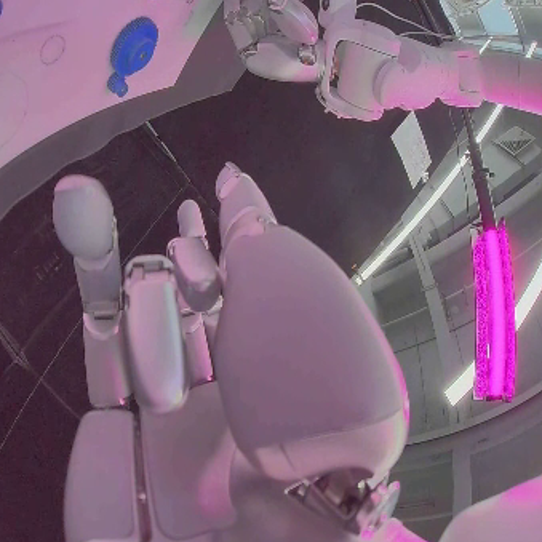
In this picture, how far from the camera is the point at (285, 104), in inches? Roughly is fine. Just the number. 34
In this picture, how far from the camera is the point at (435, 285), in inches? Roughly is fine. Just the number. 83
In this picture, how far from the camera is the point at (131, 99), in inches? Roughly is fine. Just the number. 9
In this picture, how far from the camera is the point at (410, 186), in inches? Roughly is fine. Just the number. 44
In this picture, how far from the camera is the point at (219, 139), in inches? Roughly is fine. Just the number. 36
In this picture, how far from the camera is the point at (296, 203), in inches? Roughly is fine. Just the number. 43
